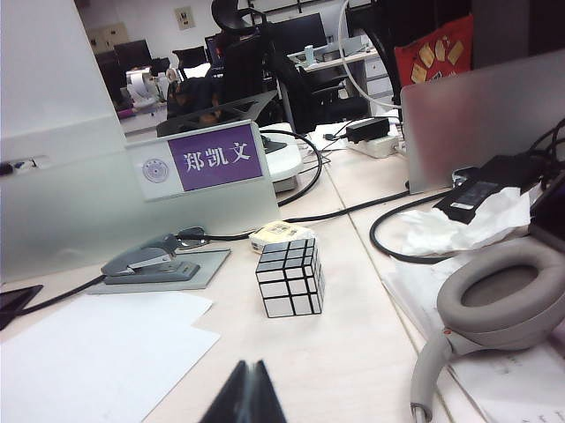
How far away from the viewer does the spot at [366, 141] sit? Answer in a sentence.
The range from the camera to the spot at [366, 141] is 844 mm.
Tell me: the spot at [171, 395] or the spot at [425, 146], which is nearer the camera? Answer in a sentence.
Between the spot at [171, 395] and the spot at [425, 146], the one more in the foreground is the spot at [171, 395].
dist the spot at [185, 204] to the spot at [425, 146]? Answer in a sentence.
Taking depth into account, the spot at [185, 204] and the spot at [425, 146] are 368 mm apart.
